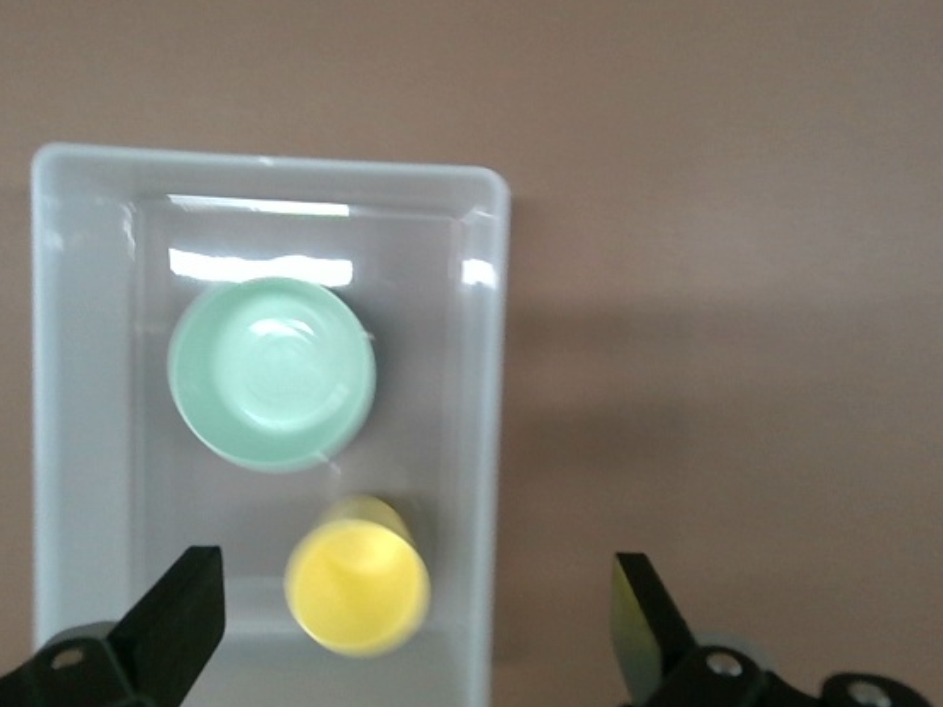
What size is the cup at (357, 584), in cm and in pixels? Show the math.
Physical span ~ 8.0 cm
Edges: (308, 634), (410, 533)
Span in pixels = sqrt((410 - 308)**2 + (634 - 533)**2) = 144 px
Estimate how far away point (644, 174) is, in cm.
46.3
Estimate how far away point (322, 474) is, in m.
0.457
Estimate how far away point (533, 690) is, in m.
0.481
